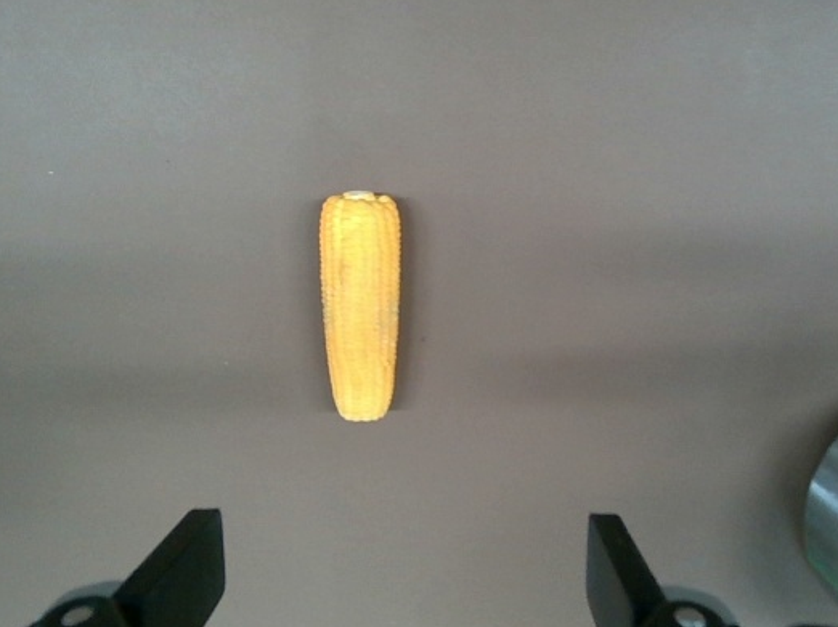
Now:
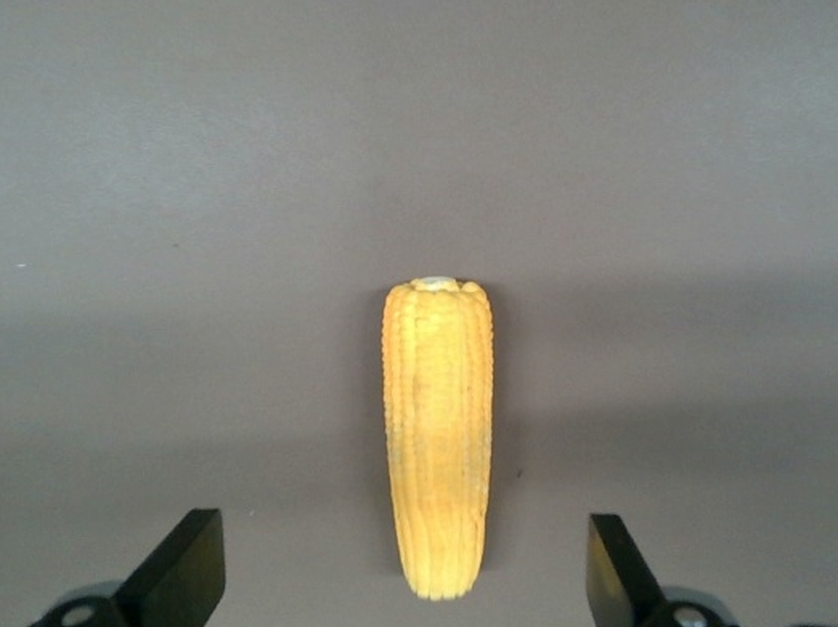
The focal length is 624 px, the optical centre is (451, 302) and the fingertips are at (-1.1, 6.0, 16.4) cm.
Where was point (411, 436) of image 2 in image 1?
[338, 302]
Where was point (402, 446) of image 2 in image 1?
[332, 310]
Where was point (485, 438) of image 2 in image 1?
[392, 306]
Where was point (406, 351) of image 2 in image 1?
[335, 242]
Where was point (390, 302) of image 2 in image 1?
[325, 207]
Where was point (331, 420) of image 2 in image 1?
[284, 295]
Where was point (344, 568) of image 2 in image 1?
[293, 404]
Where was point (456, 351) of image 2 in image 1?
[370, 243]
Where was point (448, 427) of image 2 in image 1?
[364, 296]
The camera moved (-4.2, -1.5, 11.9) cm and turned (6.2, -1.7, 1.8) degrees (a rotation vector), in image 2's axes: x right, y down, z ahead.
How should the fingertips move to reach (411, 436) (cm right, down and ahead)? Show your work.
Same point in image 1: (338, 302)
Lens distortion: small
Without the rotation = (338, 302) rotated by (-6.2, 1.7, -1.8) degrees = (358, 373)
Disparity in y = 373 − 436 = -63 px
Pixels from centre = 373 − 302 = 71 px
Depth = (focal length × move down − pixels from centre × move ahead) ÷ disparity = (624 × (-1.5) − 71 × 11.9) ÷ (-63) = (-936 − 844.9) ÷ (-63) = -1780.9 ÷ (-63) = 28.3 cm
Right of the camera = (x − centre x) × depth ÷ focal length = (411 − 451) × 28.3 ÷ 624 = -1.8 cm
Down from the camera = (y − centre y) × depth ÷ focal length = (436 − 302) × 28.3 ÷ 624 = 6.1 cm
Offset = (right, down, depth) − fingertips = (-1.8, 6.1, 28.3) − (-1.1, 6.0, 16.4) = (-0.7, 0.1, 11.9) cm
Between the fingers? no
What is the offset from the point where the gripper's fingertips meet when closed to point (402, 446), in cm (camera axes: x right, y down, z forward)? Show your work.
Same point in image 1: (332, 310)
Lens distortion: small
Without the rotation = (332, 310) rotated by (-6.2, 1.7, -1.8) degrees = (352, 381)
Disparity in y = 381 − 446 = -65 px
Pixels from centre = 381 − 302 = 79 px
Depth = (focal length × move down − pixels from centre × move ahead) ÷ disparity = (624 × (-1.5) − 79 × 11.9) ÷ (-65) = (-936 − 940.1) ÷ (-65) = -1876.1 ÷ (-65) = 28.9 cm
Right of the camera = (x − centre x) × depth ÷ focal length = (402 − 451) × 28.9 ÷ 624 = -2.3 cm
Down from the camera = (y − centre y) × depth ÷ focal length = (446 − 302) × 28.9 ÷ 624 = 6.7 cm
Offset = (right, down, depth) − fingertips = (-2.3, 6.7, 28.9) − (-1.1, 6.0, 16.4) = (-1.2, 0.7, 12.5) cm
Between the fingers? no
